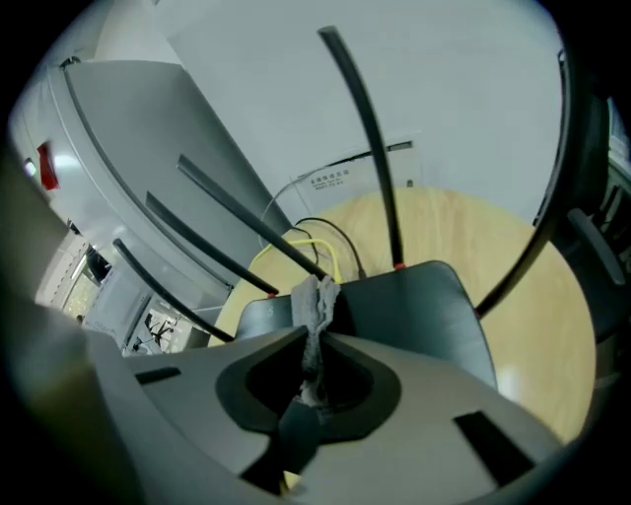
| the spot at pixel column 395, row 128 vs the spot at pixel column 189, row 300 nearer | The spot at pixel column 395, row 128. |
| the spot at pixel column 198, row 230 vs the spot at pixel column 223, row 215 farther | The spot at pixel column 223, row 215. |
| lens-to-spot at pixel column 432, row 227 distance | 20 cm. |
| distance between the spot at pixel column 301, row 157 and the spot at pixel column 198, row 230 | 32 cm. |
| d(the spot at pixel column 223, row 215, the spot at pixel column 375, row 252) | 45 cm. |
